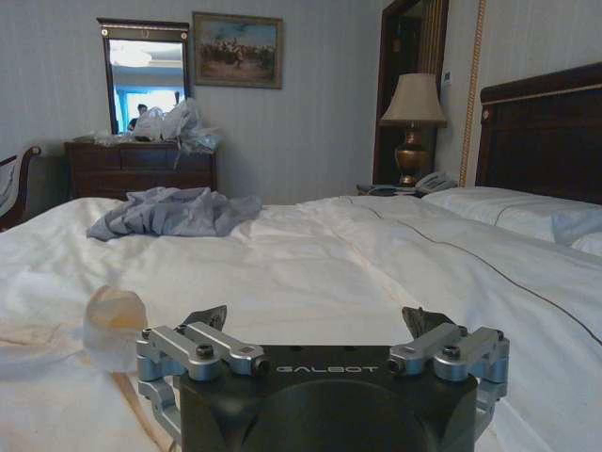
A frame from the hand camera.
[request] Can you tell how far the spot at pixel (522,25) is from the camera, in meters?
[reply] Approximately 1.800 meters.
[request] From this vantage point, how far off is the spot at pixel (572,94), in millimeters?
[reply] The depth is 1486 millimeters.
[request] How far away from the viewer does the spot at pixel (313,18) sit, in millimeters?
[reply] Depth: 3424 millimeters.
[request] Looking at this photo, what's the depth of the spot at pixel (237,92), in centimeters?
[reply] Roughly 347.2 centimeters.
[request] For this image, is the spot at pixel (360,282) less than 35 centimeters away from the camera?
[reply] no
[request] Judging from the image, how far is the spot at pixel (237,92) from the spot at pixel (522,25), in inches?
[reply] They're about 93.7 inches apart.
